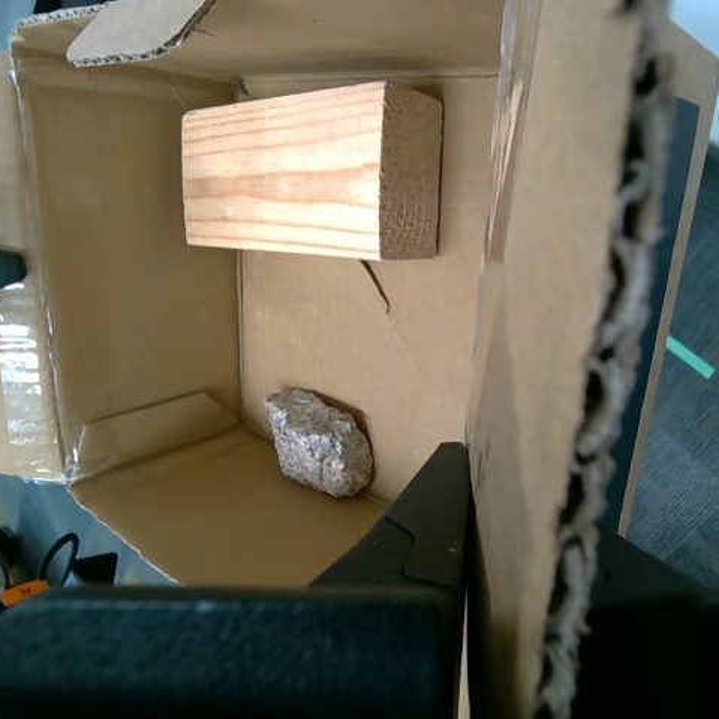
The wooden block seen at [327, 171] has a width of 0.057 m.
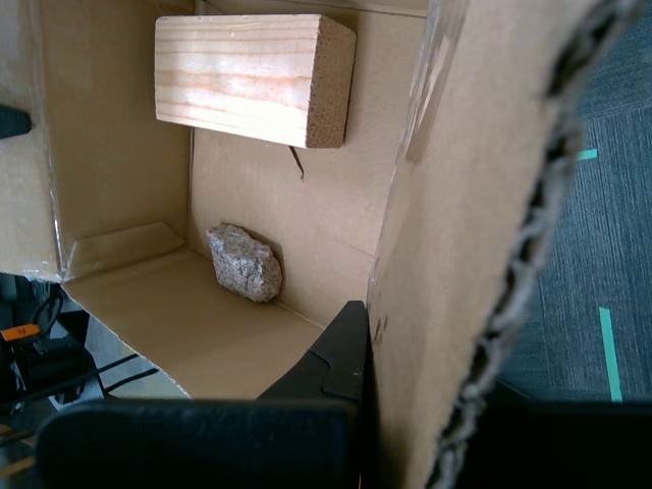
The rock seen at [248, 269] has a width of 0.043 m.
